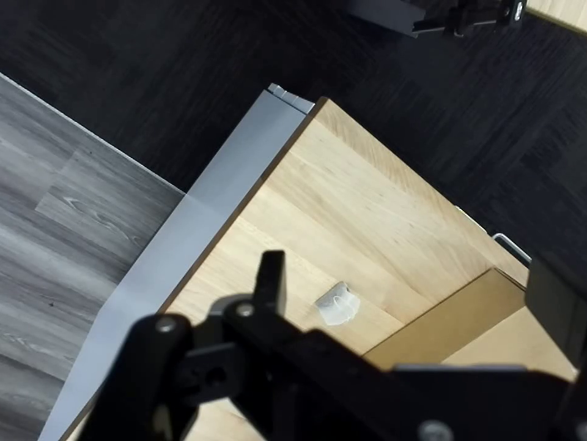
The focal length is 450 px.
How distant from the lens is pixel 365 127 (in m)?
1.35

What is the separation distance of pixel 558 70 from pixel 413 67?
0.50 meters

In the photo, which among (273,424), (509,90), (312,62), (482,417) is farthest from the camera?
(509,90)

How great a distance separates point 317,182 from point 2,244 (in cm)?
119.8

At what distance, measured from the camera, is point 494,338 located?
0.47 meters

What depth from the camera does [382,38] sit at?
4.169 ft

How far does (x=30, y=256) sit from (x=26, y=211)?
13.6 cm

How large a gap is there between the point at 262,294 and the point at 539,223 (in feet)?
5.56

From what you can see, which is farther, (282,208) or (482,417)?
(282,208)

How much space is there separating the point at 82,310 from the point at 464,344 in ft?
4.16

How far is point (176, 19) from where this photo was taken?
1.18 metres

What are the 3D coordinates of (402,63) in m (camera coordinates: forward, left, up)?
(1.303, -0.321, 0.463)

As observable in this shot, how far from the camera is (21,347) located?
1.43m

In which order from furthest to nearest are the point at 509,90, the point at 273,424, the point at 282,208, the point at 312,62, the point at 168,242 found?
the point at 509,90 → the point at 312,62 → the point at 168,242 → the point at 282,208 → the point at 273,424

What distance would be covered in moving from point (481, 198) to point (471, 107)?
1.023 ft

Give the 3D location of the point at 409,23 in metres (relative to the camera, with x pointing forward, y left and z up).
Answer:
(1.211, -0.320, 0.539)

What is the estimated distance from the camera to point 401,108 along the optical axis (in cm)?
134.8

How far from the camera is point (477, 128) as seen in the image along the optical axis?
1.41 m

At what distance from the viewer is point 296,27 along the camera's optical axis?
4.030ft

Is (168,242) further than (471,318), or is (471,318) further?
(168,242)

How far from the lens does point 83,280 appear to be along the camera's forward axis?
1392mm

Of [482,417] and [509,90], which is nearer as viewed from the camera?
[482,417]

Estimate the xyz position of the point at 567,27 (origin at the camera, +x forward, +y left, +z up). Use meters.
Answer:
(0.569, -0.362, 0.255)
